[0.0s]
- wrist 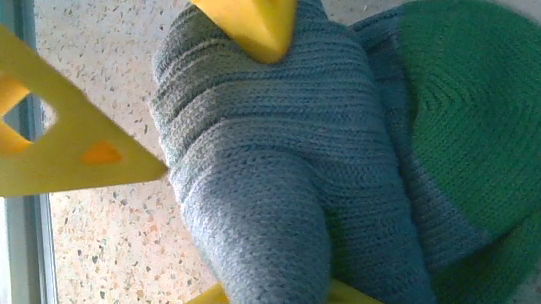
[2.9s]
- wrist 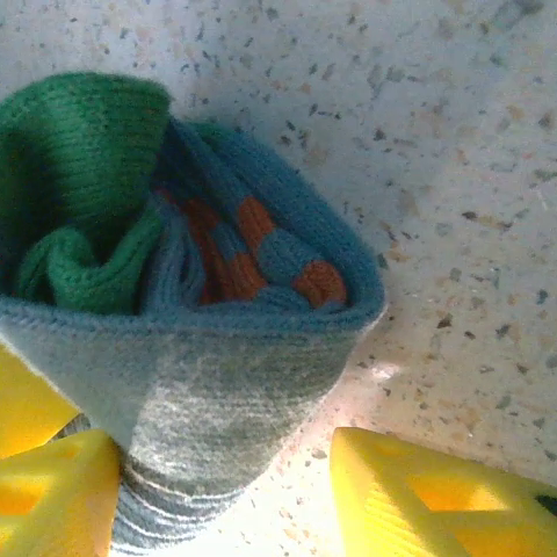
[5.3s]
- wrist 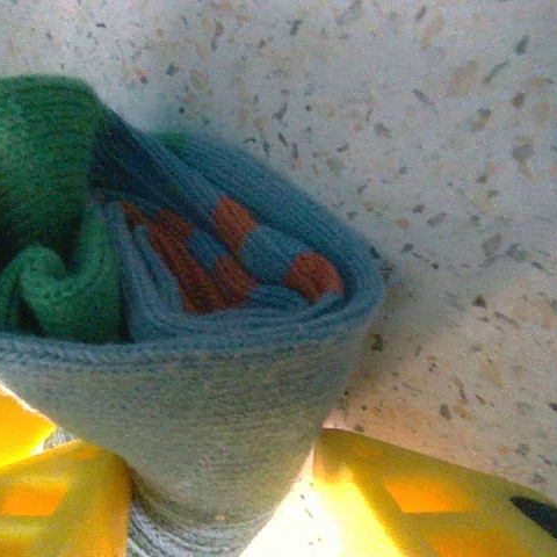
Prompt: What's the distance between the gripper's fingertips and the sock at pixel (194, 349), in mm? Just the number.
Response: 45

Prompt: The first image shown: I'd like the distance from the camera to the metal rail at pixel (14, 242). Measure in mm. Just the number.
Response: 227

